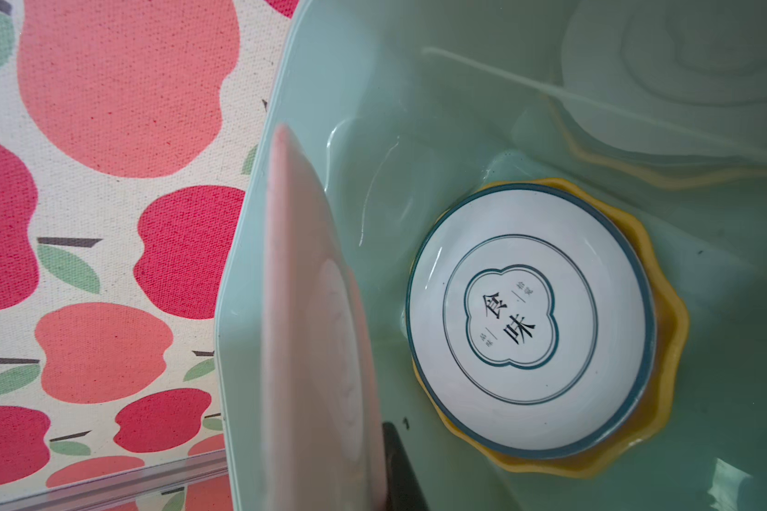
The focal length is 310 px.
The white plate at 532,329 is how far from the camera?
~22.1 centimetres
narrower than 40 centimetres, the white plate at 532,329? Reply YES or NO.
YES
